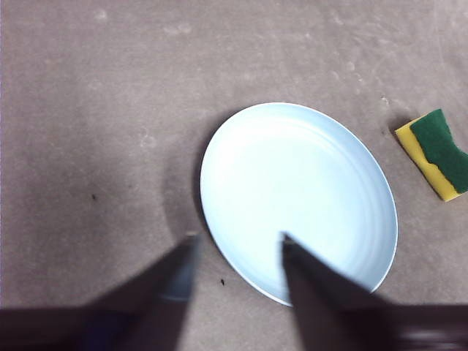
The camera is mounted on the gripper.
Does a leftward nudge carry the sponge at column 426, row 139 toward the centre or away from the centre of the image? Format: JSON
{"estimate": "toward the centre"}
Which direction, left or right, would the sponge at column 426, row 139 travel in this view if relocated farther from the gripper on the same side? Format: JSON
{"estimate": "right"}
